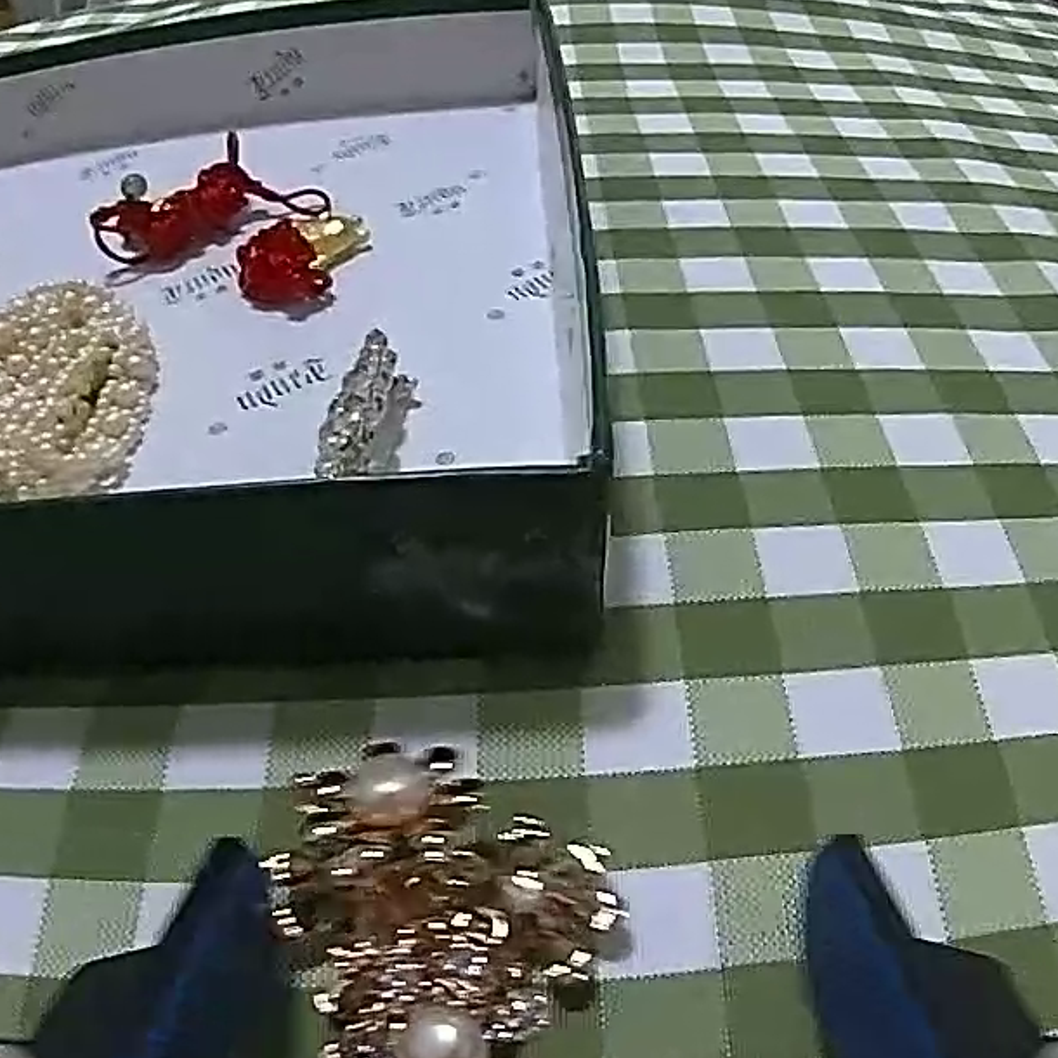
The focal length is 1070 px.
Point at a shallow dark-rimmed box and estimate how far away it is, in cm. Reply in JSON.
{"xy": [418, 104], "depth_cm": 28.6}
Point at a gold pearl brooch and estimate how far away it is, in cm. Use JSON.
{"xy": [448, 933], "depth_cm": 11.5}
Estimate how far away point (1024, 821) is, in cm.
13.2
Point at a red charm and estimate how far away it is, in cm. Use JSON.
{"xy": [139, 229], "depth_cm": 23.0}
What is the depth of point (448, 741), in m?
0.144
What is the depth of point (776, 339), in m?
0.206
